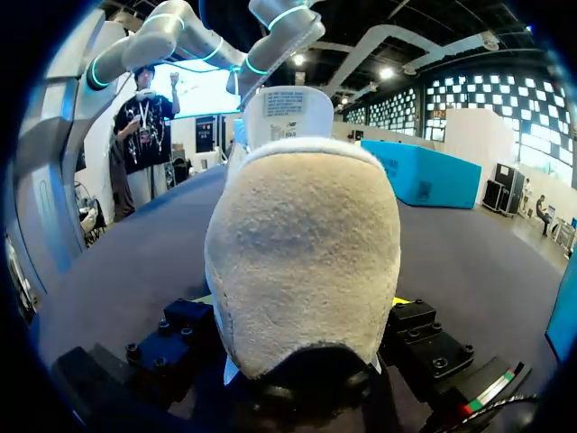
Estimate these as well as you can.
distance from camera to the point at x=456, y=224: 30.9 centimetres
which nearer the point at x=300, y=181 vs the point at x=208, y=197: the point at x=300, y=181
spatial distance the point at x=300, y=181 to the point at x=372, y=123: 809.9 centimetres
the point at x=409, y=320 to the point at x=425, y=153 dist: 41.1 centimetres
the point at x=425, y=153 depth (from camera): 34.1 centimetres
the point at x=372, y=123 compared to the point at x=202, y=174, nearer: the point at x=202, y=174
